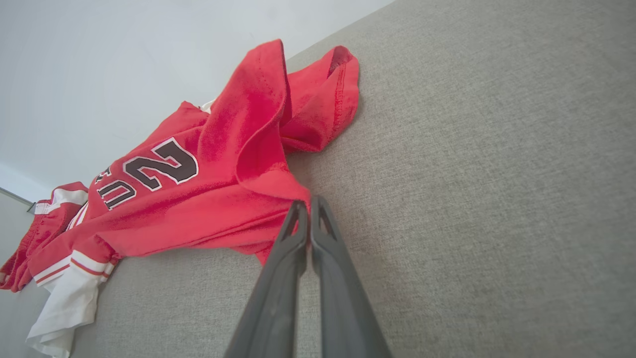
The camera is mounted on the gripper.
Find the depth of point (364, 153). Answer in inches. 6.6 inches
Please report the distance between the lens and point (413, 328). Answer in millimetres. 108 millimetres
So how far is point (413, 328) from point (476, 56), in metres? 0.186 metres
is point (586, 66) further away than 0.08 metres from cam yes
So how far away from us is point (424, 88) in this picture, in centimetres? 17.6 centimetres
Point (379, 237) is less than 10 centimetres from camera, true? no
